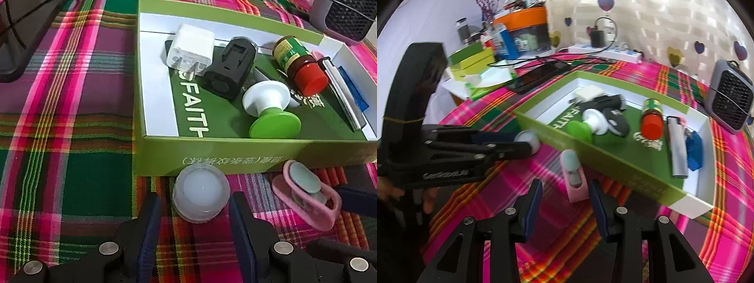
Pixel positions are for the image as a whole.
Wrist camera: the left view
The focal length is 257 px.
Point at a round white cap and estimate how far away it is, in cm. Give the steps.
Location: (201, 198)
Edge pixels: (180, 216), (218, 169)
Size in pixels = √((218 − 180)² + (216 − 169)²) = 60 px
Physical size ≈ 2.9 cm
Depth = focal length × physical size ÷ size in pixels = 257 × 2.9 ÷ 60 = 12.4 cm
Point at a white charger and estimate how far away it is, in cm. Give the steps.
Location: (191, 50)
Edge pixels: (170, 46), (212, 58)
Size in pixels = √((212 − 170)² + (58 − 46)²) = 44 px
Physical size ≈ 3.1 cm
Depth = focal length × physical size ÷ size in pixels = 257 × 3.1 ÷ 44 = 18.1 cm
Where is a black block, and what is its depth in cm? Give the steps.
Location: (230, 67)
Edge pixels: (213, 57), (248, 75)
Size in pixels = √((248 − 213)² + (75 − 57)²) = 39 px
Physical size ≈ 2.8 cm
Depth = focal length × physical size ÷ size in pixels = 257 × 2.8 ÷ 39 = 18.5 cm
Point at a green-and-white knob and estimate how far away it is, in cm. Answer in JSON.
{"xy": [270, 113], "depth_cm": 14.2}
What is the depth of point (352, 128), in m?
0.210
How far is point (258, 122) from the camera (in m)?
0.144
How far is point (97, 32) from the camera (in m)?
0.201
